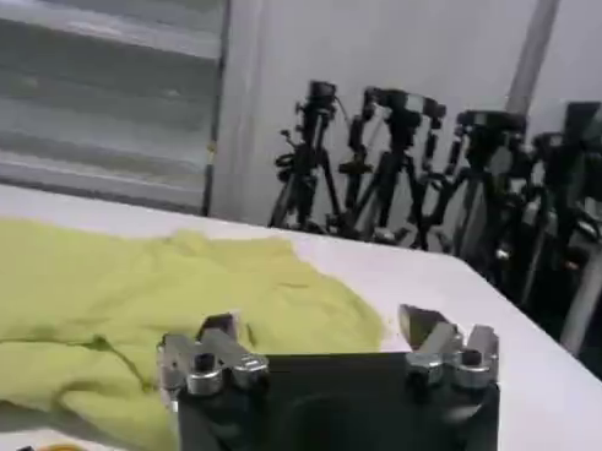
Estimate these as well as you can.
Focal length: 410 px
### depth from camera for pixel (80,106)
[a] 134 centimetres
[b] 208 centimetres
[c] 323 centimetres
a

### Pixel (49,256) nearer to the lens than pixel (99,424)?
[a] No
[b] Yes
a

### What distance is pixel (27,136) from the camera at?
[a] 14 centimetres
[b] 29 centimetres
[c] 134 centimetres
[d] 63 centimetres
c

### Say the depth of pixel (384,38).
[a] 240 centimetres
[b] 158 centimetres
b

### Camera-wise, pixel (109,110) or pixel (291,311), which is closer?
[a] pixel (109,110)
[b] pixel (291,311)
b

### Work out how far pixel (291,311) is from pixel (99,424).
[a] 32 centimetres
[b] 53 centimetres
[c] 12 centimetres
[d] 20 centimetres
d

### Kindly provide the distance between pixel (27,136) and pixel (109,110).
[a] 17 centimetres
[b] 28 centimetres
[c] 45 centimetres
b

